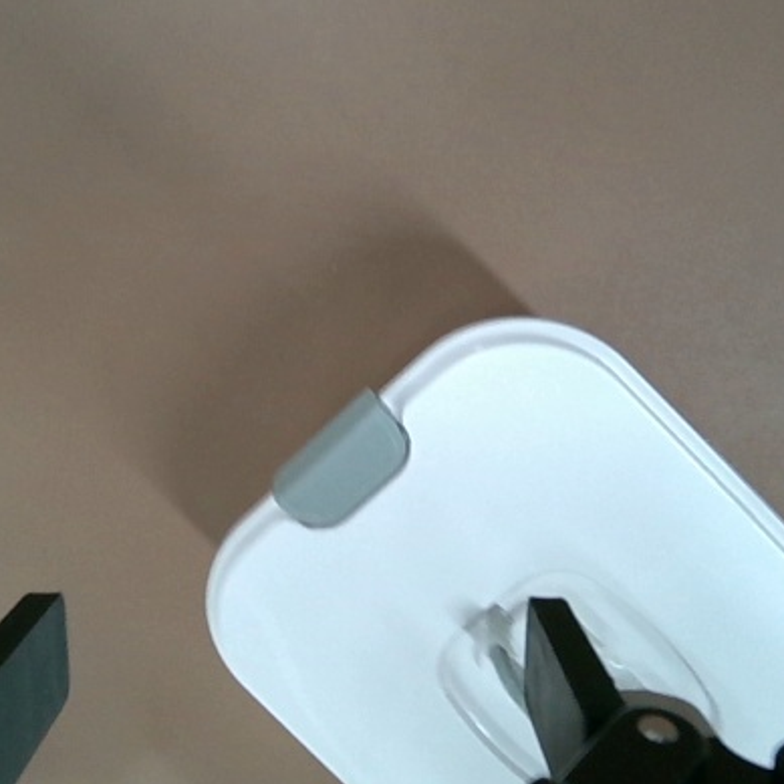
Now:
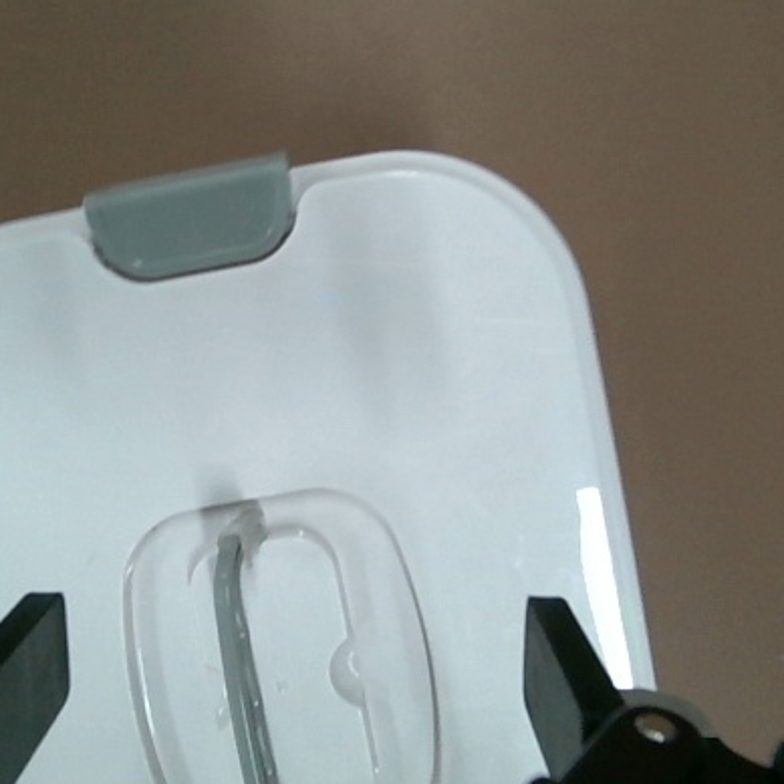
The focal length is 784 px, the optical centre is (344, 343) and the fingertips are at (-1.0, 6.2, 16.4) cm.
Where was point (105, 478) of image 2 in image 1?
[394, 643]
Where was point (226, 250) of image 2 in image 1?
[378, 478]
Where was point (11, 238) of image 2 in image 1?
[246, 545]
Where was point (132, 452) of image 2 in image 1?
[400, 620]
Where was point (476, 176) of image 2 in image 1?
[513, 330]
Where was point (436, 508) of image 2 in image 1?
[607, 547]
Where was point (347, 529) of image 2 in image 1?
[560, 586]
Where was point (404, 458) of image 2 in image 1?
[568, 530]
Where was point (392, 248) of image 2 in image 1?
[482, 412]
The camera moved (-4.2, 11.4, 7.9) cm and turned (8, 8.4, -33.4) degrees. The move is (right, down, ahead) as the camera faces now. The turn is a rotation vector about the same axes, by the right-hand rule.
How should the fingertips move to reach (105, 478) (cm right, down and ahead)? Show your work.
In image 1: (394, 643)
Lens distortion: small
Corrected for the turn = (394, 643) rotated by (-8, -8.4, 33.4) degrees = (63, 719)
Disparity in y = 719 - 478 = 241 px
Pixels from centre = 719 - 343 = 376 px
Depth = (focal length · move down - pixels from centre · move ahead) / disparity = (784 · 11.4 - 376 · 7.9) / 241 = (8937.6 - 2970.4) / 241 = 5967.2 / 241 = 24.8 cm
Right of the camera = (x - centre x) · depth / focal length = (105 - 344) · 24.8 / 784 = -7.6 cm
Down from the camera = (y - centre y) · depth / focal length = (478 - 343) · 24.8 / 784 = 4.3 cm
From the fingertips = (right, down, depth) - fingertips = (-7.6, 4.3, 24.8) - (-1.0, 6.2, 16.4) = (-6.6, -1.9, 8.4) cm
Would closing now pinch that exact spot? no
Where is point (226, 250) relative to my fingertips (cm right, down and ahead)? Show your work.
In image 1: (378, 478)
Lens distortion: small
Corrected for the turn = (378, 478) rotated by (-8, -8.4, 33.4) degrees = (152, 553)
Disparity in y = 553 - 250 = 303 px
Pixels from centre = 553 - 343 = 210 px
Depth = (focal length · move down - pixels from centre · move ahead) / disparity = (784 · 11.4 - 210 · 7.9) / 303 = (8937.6 - 1659) / 303 = 7278.6 / 303 = 24.0 cm
Right of the camera = (x - centre x) · depth / focal length = (226 - 344) · 24.0 / 784 = -3.6 cm
Down from the camera = (y - centre y) · depth / focal length = (250 - 343) · 24.0 / 784 = -2.8 cm
From the fingertips = (right, down, depth) - fingertips = (-3.6, -2.8, 24.0) - (-1.0, 6.2, 16.4) = (-2.6, -9.0, 7.6) cm
Would closing now pinch that exact spot? no
